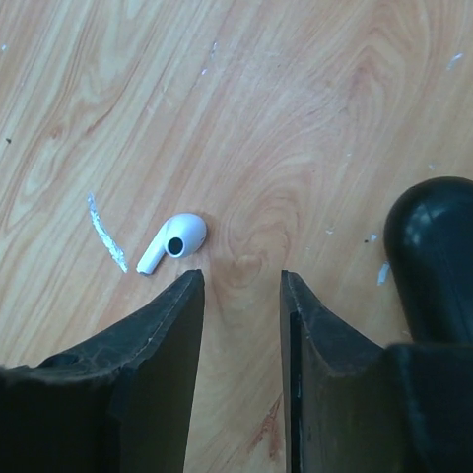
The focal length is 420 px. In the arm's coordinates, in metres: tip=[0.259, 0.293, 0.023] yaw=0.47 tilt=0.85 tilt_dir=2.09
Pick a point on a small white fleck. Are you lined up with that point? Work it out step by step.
Small white fleck: at (383, 276)
Where the gripper would land, going straight down: (239, 281)
Gap right in the image ≈ 0.053 m
Gap up in the image ≈ 0.002 m
Image right, in the arm's axes = (cos(yaw), sin(yaw)) = (cos(0.47), sin(0.47)) = (0.892, 0.453)
Image up, in the arm's axes = (-sin(yaw), cos(yaw)) = (-0.453, 0.892)
Move = gap right × image right + gap up × image up = 0.053 × (0.892, 0.453) + 0.002 × (-0.453, 0.892) = (0.046, 0.026) m
Target = tip + move = (0.259, 0.293) + (0.046, 0.026) = (0.305, 0.319) m
Length of the move = √(0.046² + 0.026²) = 0.053 m
Lined up (within 0.02 m)? 0.053 ≥ 0.02, so no
